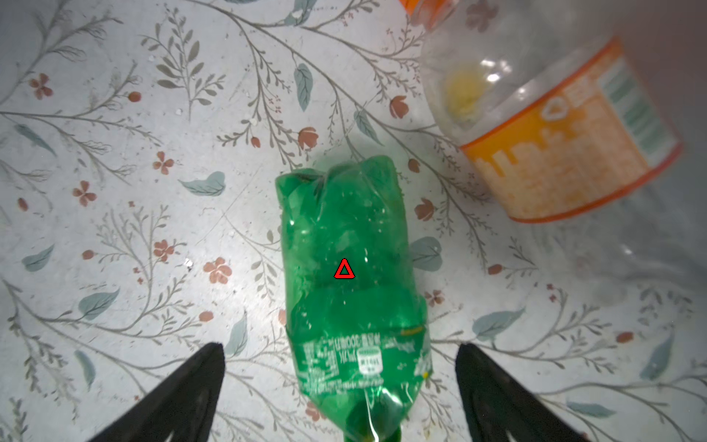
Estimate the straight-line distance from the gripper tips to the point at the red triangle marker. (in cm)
around 3.1cm
